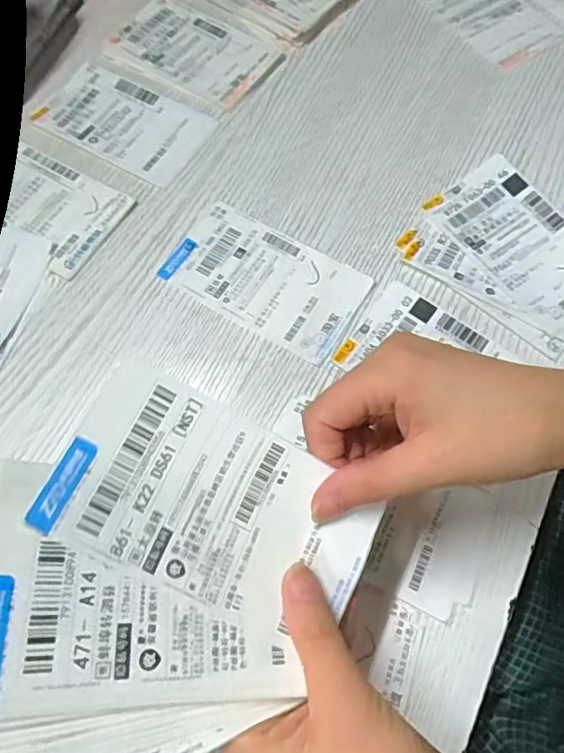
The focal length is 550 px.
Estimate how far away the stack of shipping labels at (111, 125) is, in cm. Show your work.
Edge pixels: (59, 89), (191, 156)
True size ~ 11.6 cm
Size in pixels = sqrt((191 - 59)**2 + (156 - 89)**2) = 148 px
Depth = focal length * true size / size in pixels = 550 * 11.6 / 148 = 43.1 cm
